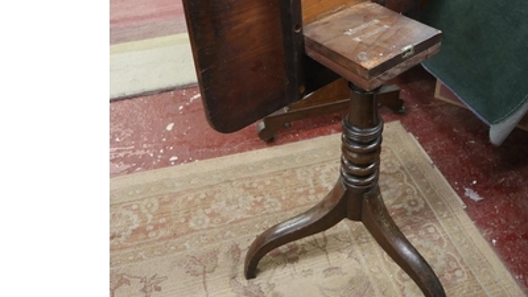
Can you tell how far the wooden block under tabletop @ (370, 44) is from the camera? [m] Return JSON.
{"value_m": 1.28}

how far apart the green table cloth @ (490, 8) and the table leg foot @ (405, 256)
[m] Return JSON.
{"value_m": 0.70}

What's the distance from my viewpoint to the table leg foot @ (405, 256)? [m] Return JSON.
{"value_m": 1.55}

